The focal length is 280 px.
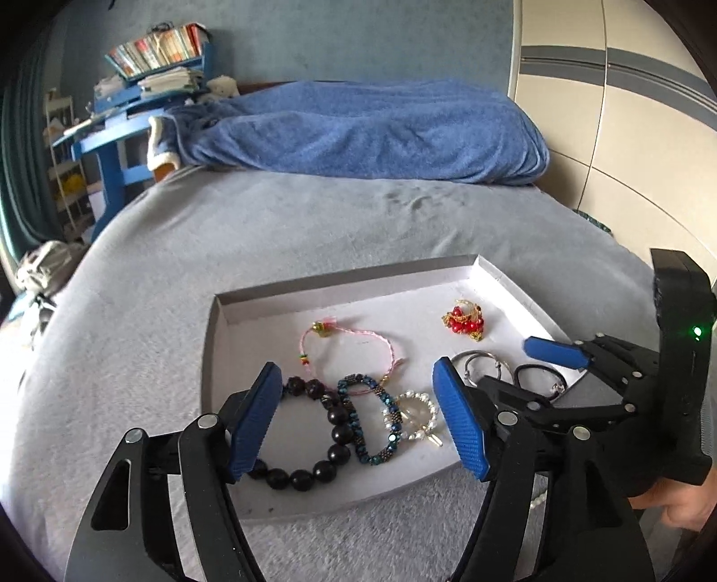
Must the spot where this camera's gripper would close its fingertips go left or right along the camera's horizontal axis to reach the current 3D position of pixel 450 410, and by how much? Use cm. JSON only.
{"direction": "right", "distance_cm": 3.6}

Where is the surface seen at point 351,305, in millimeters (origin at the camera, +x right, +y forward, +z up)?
(-7, 273, -10)

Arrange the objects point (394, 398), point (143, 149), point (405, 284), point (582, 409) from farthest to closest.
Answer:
1. point (143, 149)
2. point (405, 284)
3. point (394, 398)
4. point (582, 409)

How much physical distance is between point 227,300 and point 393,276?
6.41 inches

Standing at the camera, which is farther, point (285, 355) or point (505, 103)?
point (505, 103)

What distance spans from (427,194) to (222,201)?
46.6cm

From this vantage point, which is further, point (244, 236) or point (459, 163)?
point (459, 163)

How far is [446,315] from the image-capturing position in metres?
0.264

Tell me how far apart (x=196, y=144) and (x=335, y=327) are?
772mm

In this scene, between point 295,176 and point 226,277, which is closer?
point 226,277

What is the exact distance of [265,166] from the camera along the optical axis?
719mm

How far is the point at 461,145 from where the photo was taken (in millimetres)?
751

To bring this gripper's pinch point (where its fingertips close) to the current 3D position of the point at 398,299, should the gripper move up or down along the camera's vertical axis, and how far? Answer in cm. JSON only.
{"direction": "up", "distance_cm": 3.1}

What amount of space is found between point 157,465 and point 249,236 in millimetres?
375

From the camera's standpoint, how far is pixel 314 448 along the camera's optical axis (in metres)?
0.159

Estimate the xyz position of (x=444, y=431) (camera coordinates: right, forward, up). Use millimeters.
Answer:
(61, 172, -97)

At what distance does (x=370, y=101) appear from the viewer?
32.18 inches

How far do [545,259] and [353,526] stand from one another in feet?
1.567

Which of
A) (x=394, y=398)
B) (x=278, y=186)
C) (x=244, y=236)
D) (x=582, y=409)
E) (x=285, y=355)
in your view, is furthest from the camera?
(x=278, y=186)

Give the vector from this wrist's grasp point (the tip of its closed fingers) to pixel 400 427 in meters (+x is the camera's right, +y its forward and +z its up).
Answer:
(0.028, 0.037, -0.053)

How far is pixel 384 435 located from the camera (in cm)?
17.0

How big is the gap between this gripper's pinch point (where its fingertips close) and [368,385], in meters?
0.076

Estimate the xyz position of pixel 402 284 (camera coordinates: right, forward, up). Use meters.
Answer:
(0.046, 0.288, 0.012)

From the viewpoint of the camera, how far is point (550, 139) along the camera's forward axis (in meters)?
1.157

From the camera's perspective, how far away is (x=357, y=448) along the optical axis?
0.522ft

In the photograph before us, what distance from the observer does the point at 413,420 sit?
0.575ft

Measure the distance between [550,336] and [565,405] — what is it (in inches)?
2.76
